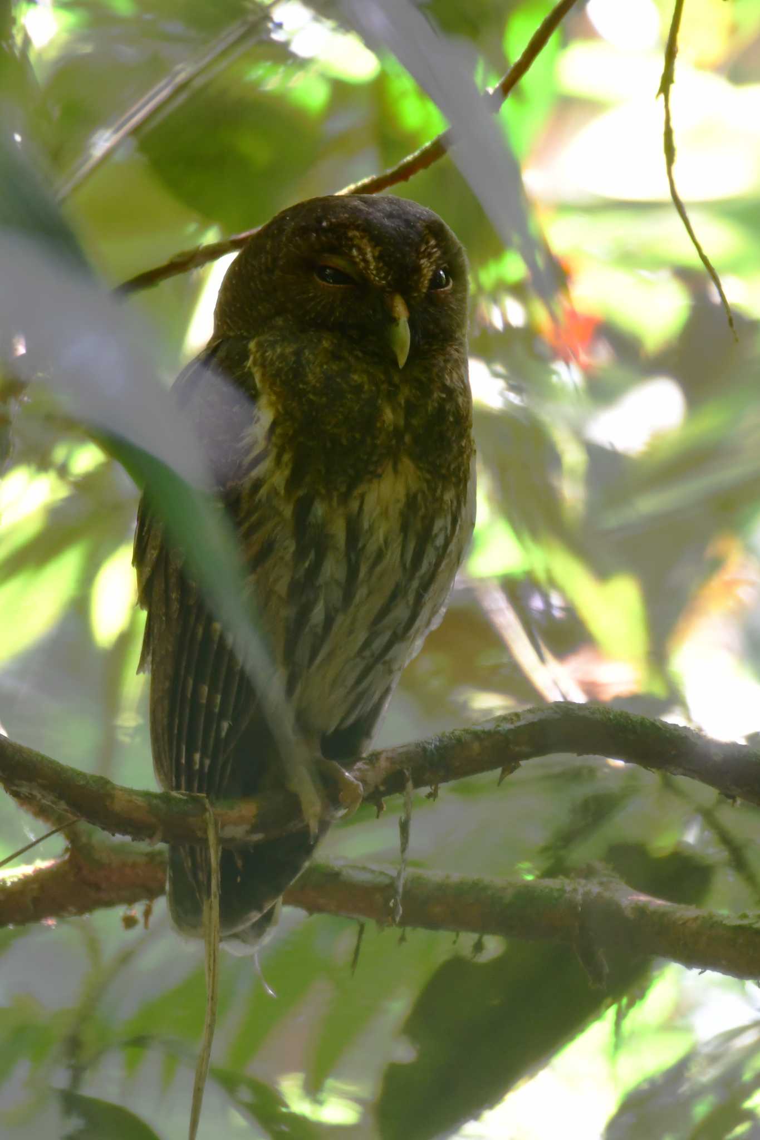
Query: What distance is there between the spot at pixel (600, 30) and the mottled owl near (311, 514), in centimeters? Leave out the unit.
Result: 21.6
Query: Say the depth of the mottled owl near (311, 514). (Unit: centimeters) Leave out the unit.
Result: 63.0
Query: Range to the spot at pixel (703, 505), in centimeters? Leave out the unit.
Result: 54.9
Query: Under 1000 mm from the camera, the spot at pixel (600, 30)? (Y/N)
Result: Y.
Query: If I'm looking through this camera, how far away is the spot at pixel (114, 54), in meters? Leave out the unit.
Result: 0.496
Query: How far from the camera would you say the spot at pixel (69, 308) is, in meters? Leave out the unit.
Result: 0.317
